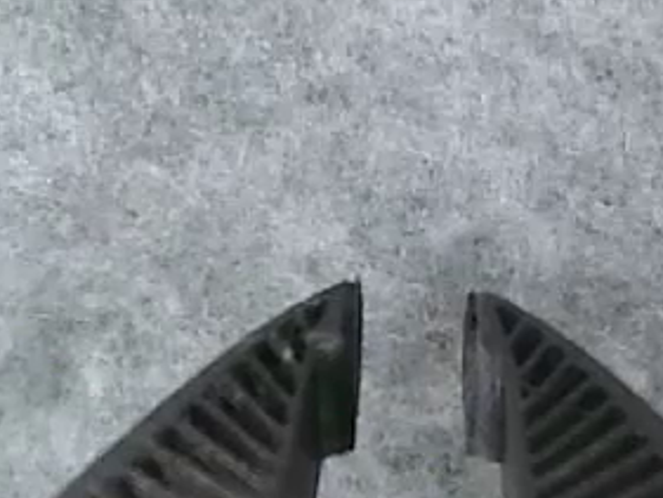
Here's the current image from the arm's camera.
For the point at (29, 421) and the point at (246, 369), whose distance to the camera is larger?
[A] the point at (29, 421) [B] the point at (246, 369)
A

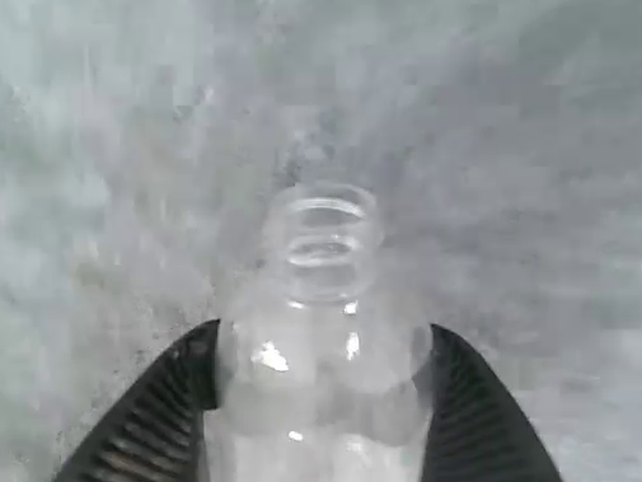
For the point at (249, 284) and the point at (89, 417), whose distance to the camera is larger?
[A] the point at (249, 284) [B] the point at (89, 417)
B

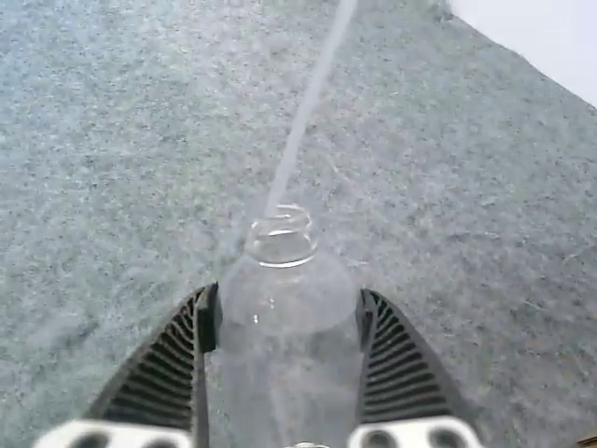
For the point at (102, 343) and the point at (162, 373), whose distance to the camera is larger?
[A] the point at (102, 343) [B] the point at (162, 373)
A

